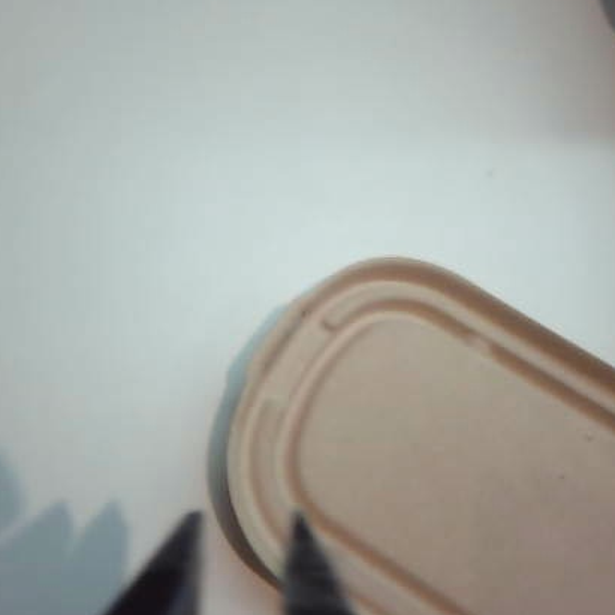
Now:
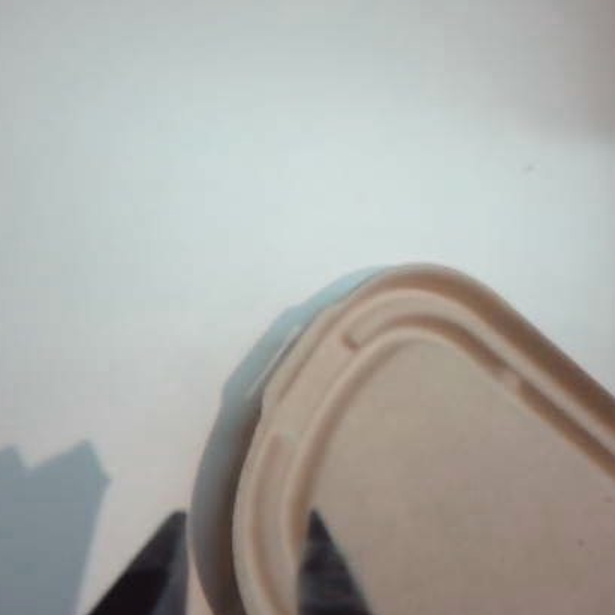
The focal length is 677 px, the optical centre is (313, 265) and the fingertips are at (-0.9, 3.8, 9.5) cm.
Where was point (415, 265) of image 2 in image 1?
[379, 259]
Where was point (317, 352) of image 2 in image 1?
[298, 335]
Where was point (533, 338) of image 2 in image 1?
[499, 310]
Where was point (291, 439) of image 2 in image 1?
[280, 403]
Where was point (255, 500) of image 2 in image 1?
[251, 450]
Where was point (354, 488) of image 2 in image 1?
[337, 437]
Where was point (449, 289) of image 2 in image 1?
[416, 277]
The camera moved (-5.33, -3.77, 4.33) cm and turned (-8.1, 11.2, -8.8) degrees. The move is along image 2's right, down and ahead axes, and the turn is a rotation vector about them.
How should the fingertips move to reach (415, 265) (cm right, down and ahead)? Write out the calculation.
Same point in image 1: (379, 259)
Lens distortion: small
Corrected for the turn = (379, 259) rotated by (8.1, -11.2, 8.8) degrees = (254, 163)
Shift in x = 254 - 415 = -161 px
Pixels from centre = 254 - 313 = -59 px
Depth = (focal length · move right - pixels from centre · move ahead) / shift = (677 · (-5.33) - (-59) · 4.33) / (-161) = (-3608.41 - (-255.47)) / (-161) = -3352.94 / (-161) = 20.8 cm
Right of the camera = (x - centre x) · depth / focal length = (415 - 313) · 20.8 / 677 = 3.1 cm
Down from the camera = (y - centre y) · depth / focal length = (265 - 265) · 20.8 / 677 = 0.0 cm
Offset = (right, down, depth) - fingertips = (3.1, 0.0, 20.8) - (-0.9, 3.8, 9.5) = (4.0, -3.8, 11.3) cm
Between the fingers? no
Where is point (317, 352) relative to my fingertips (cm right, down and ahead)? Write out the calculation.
Same point in image 1: (298, 335)
Lens distortion: small
Corrected for the turn = (298, 335) rotated by (8.1, -11.2, 8.8) degrees = (161, 226)
Shift in x = 161 - 317 = -156 px
Pixels from centre = 161 - 313 = -152 px
Depth = (focal length · move right - pixels from centre · move ahead) / shift = (677 · (-5.33) - (-152) · 4.33) / (-156) = (-3608.41 - (-658.16)) / (-156) = -2950.25 / (-156) = 18.9 cm
Right of the camera = (x - centre x) · depth / focal length = (317 - 313) · 18.9 / 677 = 0.1 cm
Down from the camera = (y - centre y) · depth / focal length = (352 - 265) · 18.9 / 677 = 2.4 cm
Offset = (right, down, depth) - fingertips = (0.1, 2.4, 18.9) - (-0.9, 3.8, 9.5) = (1.0, -1.4, 9.4) cm
Between the fingers? no
